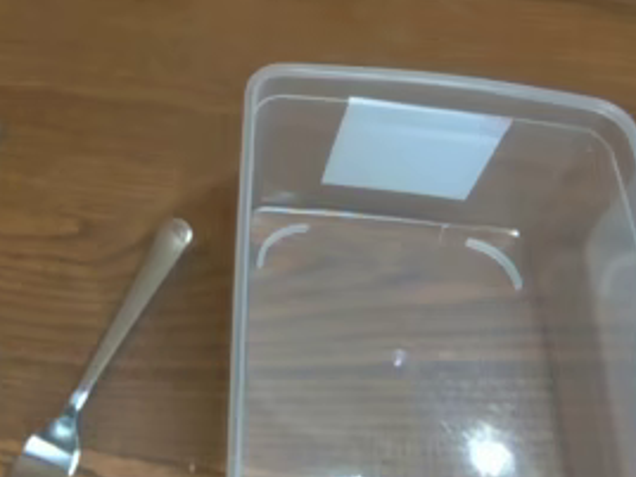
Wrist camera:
The estimated depth of the point at <606, 48> from the camera is 56 cm.
The estimated depth of the point at <15, 79> from the camera is 45 cm.
The estimated depth of the point at <264, 93> from the camera is 35 cm.
The estimated depth of the point at <480, 271> from the camera is 44 cm.
The estimated depth of the point at <395, 383> from the camera is 39 cm.
The estimated depth of the point at <497, 404> from the camera is 39 cm.
